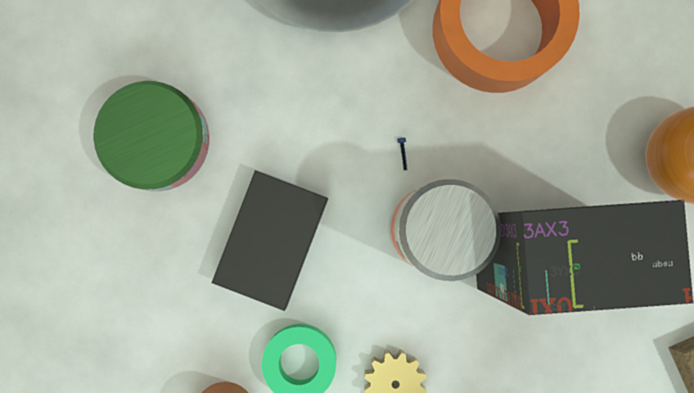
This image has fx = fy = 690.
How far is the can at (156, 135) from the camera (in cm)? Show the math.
Actual size ≈ 8.7 cm
Opposite edges: (93, 135), (209, 135)
Size in pixels = 209 - 93 = 116 px
Depth = focal length * actual size / size in pixels = 690 * 8.7 / 116 = 51.7 cm
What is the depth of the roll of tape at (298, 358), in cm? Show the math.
Actual size ≈ 5.8 cm
Opposite edges: (262, 358), (335, 358)
Size in pixels = 335 - 262 = 73 px
Depth = focal length * actual size / size in pixels = 690 * 5.8 / 73 = 54.8 cm
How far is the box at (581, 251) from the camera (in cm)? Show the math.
Actual size ≈ 6.1 cm
Opposite edges: (578, 206), (586, 310)
Size in pixels = sqrt((586 - 578)^2 + (310 - 206)^2) = 104 px
Depth = focal length * actual size / size in pixels = 690 * 6.1 / 104 = 40.5 cm
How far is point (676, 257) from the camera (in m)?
0.402
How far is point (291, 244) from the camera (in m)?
0.538
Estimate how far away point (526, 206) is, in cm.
56.4
